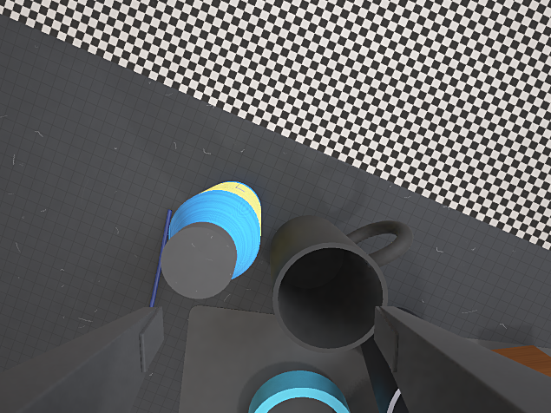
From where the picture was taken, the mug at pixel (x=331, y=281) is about 30.0 centimetres away.
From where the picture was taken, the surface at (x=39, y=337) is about 30.4 centimetres away.
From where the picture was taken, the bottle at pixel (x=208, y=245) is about 13.9 centimetres away.
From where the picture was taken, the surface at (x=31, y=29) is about 27.2 centimetres away.
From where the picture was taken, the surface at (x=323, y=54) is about 111.6 centimetres away.
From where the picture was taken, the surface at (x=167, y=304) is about 30.4 centimetres away.
